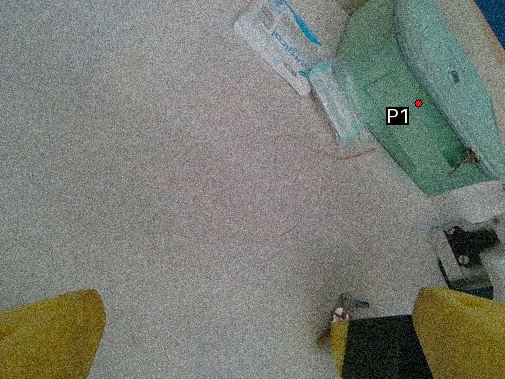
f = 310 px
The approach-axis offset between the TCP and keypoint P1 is 0.277 metres.
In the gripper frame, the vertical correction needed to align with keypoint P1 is 0.011 metres up.
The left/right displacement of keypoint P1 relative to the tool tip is 0.178 metres right.
